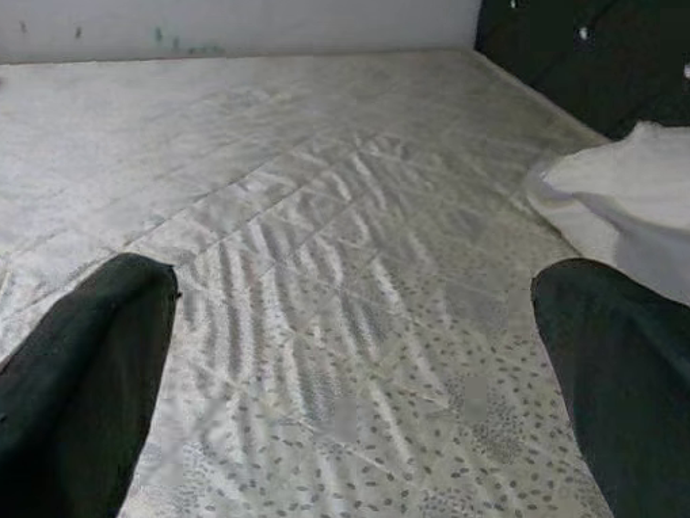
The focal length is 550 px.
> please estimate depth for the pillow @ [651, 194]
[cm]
71.0 centimetres
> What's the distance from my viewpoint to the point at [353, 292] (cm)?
70.7 centimetres
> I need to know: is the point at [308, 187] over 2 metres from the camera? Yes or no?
no
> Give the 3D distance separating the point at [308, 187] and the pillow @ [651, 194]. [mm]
481 millimetres
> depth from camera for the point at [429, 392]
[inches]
23.3 inches
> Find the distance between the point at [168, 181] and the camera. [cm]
88.8 centimetres
